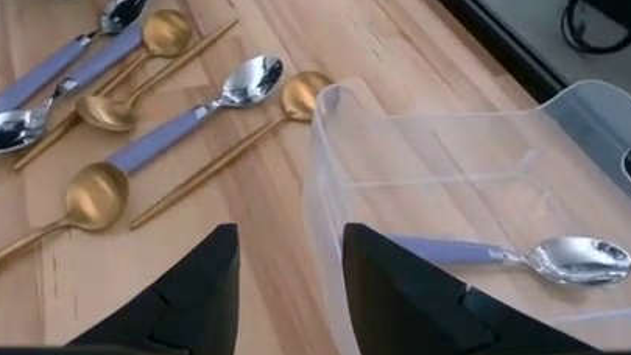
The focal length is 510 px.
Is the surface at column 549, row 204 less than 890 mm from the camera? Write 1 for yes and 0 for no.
1
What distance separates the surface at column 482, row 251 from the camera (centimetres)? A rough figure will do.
31 cm.
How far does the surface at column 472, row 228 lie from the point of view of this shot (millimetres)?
It's 332 mm away.
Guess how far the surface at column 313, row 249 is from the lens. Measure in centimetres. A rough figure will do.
The surface at column 313, row 249 sits about 30 cm away.
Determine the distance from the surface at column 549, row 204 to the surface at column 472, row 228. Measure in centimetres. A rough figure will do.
Roughly 6 cm.
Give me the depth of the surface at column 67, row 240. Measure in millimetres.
I'd estimate 264 mm.
